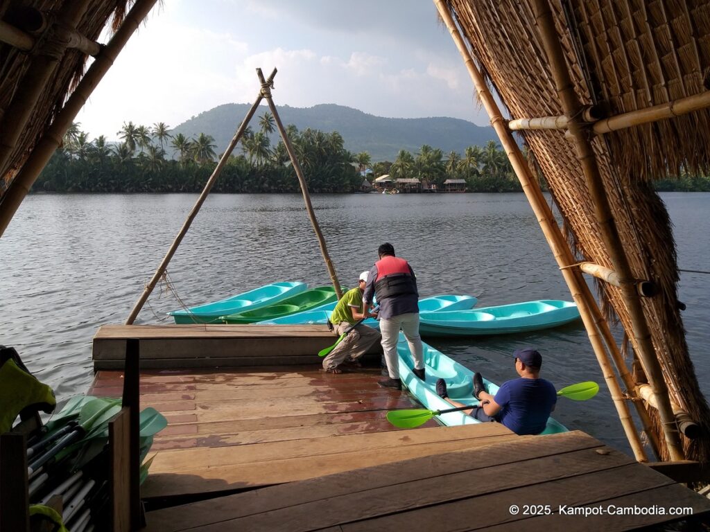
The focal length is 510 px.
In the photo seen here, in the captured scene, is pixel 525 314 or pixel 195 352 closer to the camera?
pixel 195 352

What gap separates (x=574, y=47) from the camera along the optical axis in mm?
3100

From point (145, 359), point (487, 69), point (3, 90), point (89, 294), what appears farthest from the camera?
point (89, 294)

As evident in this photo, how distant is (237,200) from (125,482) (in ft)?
233

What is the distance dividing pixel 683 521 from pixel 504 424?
6.26 feet

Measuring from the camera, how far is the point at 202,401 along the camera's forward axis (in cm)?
570

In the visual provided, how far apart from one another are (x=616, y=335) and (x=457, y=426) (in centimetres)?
1185

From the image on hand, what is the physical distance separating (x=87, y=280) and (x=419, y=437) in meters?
18.0

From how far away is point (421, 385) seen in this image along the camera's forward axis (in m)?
6.25

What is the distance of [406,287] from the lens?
631 cm

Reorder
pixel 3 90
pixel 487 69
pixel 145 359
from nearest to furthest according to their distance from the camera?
1. pixel 3 90
2. pixel 487 69
3. pixel 145 359

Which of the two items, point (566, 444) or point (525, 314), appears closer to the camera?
point (566, 444)

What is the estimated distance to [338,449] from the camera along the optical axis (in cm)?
374

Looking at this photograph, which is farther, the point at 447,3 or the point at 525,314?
the point at 525,314

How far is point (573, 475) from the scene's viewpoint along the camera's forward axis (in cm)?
279

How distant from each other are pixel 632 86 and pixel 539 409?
270cm

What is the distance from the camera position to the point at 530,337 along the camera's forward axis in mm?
12648

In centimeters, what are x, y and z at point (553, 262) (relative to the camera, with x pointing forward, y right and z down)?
(2488, 976, -15)

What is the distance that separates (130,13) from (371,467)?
117 inches

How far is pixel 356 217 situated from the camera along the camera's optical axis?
48.7 meters

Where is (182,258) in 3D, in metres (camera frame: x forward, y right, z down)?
(24.03, -8.18, -0.35)

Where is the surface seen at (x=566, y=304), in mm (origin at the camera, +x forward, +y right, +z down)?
(13094, 5478, 995)

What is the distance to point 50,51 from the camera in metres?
2.37
